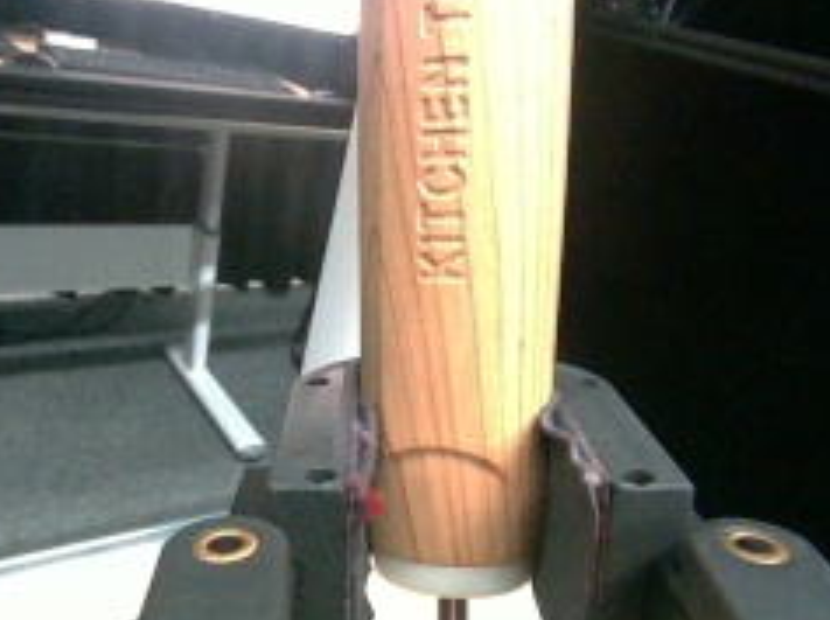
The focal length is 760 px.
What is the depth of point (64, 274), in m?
1.629
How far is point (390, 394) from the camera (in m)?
0.093
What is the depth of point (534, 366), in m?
0.093
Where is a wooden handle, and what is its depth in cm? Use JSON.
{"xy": [464, 43], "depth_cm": 8.4}
